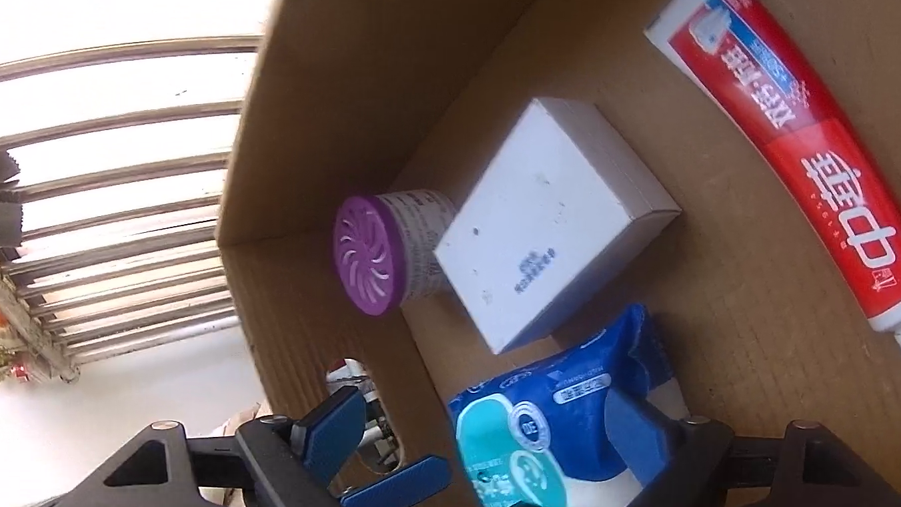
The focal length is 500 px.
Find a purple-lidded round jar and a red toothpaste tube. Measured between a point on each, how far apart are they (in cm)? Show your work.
Purple-lidded round jar: at (387, 237), depth ≈ 23.1 cm
Red toothpaste tube: at (717, 33), depth ≈ 12.6 cm
Gap across the image ≈ 12.8 cm
Depth gap = 23.1 − 12.6 = 10.5 cm
Straight-line distance = √(gap across the image² + depth gap²) = √(12.8² + 10.5²) = 16.6 cm
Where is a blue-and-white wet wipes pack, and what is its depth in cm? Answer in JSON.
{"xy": [531, 439], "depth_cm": 16.3}
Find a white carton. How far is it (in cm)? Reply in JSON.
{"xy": [565, 204], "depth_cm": 16.4}
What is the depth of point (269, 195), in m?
0.253
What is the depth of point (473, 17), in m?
0.195
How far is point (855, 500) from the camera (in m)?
0.055
